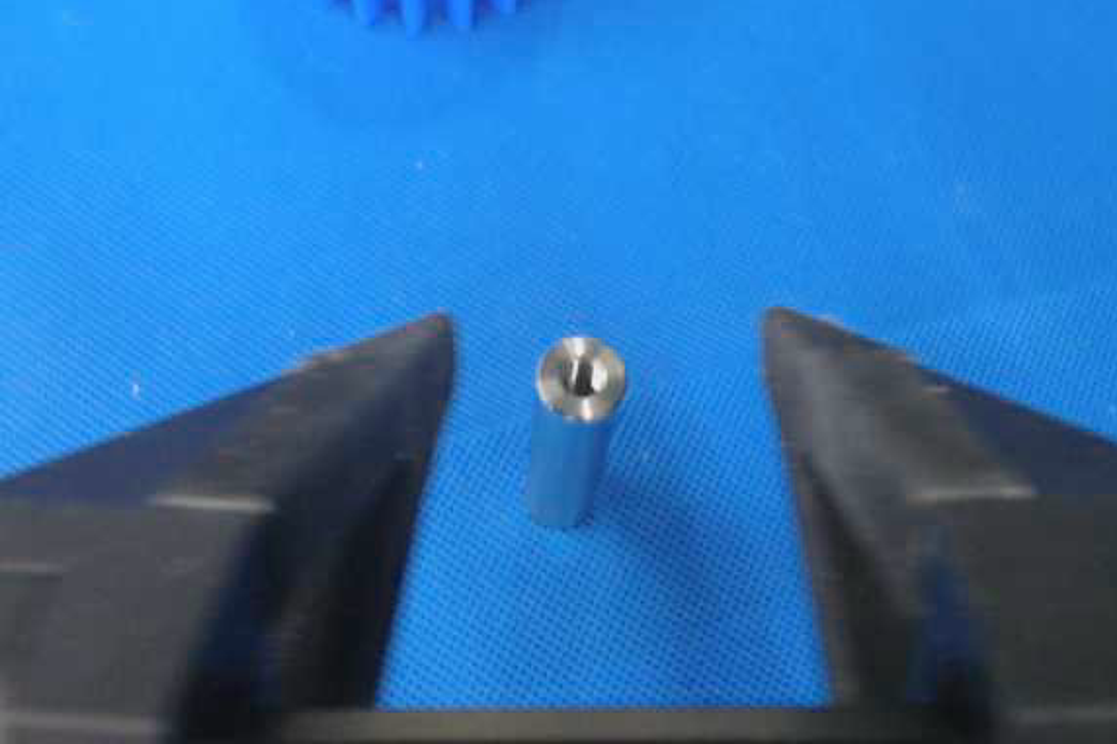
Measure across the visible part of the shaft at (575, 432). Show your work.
Actual size ~ 1.1 cm
Edges: (533, 429), (610, 435)
Apparent size = sqrt((610 - 533)**2 + (435 - 429)**2) = 77 px
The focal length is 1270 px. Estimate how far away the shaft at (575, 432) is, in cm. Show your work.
Depth = focal length * actual size / apparent size = 1270 * 1.1 / 77 = 18.1 cm
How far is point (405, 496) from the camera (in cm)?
13.4
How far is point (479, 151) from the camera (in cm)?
23.6
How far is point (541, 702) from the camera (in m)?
0.189
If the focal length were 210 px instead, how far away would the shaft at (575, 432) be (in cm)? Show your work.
Depth = focal length * actual size / apparent size = 210 * 1.1 / 77 = 3.0 cm
